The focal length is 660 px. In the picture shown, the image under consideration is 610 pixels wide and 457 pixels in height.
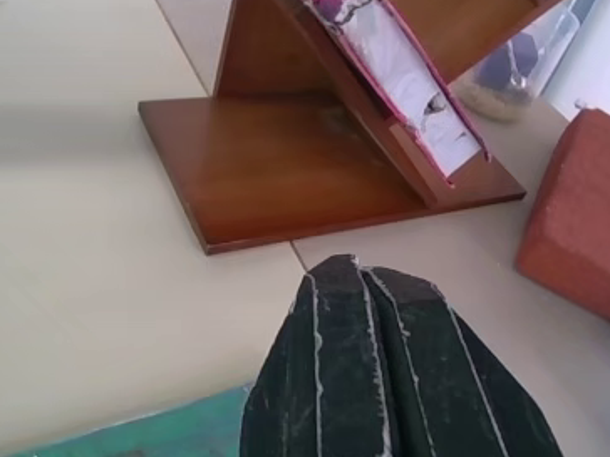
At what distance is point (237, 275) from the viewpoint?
401 mm

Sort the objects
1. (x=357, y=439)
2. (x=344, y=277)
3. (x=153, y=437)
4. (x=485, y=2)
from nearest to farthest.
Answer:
1. (x=357, y=439)
2. (x=344, y=277)
3. (x=153, y=437)
4. (x=485, y=2)

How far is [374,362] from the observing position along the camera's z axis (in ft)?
0.224

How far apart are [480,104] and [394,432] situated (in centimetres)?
63.2

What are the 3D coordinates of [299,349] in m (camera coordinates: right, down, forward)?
(-0.001, 0.013, 0.071)

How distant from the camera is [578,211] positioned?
0.496 m

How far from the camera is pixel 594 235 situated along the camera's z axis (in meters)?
0.482

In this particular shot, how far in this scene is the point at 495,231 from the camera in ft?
1.686

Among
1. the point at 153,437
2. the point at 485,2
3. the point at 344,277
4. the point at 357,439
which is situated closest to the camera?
the point at 357,439

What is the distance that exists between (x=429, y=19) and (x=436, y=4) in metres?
0.011

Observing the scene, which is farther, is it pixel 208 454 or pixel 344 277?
pixel 208 454

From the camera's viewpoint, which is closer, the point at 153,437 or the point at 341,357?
the point at 341,357

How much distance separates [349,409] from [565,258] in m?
0.443

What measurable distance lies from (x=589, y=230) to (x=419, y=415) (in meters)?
0.466

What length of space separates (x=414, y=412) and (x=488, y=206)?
1.611 ft

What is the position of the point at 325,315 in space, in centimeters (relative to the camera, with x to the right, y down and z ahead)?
(0.2, 1.0, 7.4)

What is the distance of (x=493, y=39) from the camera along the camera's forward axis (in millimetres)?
395

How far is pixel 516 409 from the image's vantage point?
6.5cm

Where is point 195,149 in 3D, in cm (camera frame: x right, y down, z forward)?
(-7.6, -5.5, 45.7)

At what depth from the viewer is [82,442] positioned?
27.6 centimetres

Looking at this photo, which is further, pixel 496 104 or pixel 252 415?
pixel 496 104

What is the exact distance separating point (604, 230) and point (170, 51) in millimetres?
369

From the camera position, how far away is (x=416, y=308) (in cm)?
7.6
